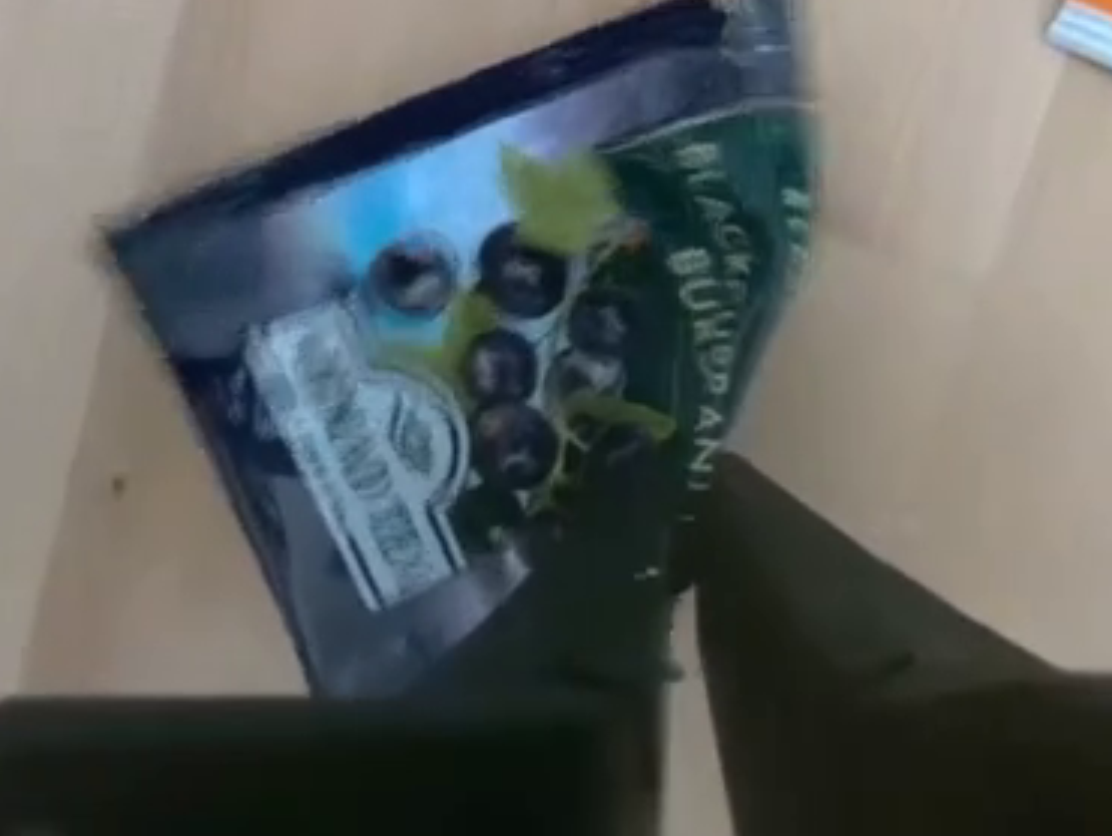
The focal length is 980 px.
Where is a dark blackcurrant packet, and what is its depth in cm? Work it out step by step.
Position in the image: (461, 302)
Edges: (221, 474), (812, 207)
Size in pixels = sqrt((812 - 221)**2 + (474 - 207)**2) = 649 px
Physical size ~ 6.2 cm
Depth = focal length * physical size / size in pixels = 980 * 6.2 / 649 = 9.4 cm
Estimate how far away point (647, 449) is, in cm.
9.4
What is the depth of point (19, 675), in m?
0.104
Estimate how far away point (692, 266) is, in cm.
9.2
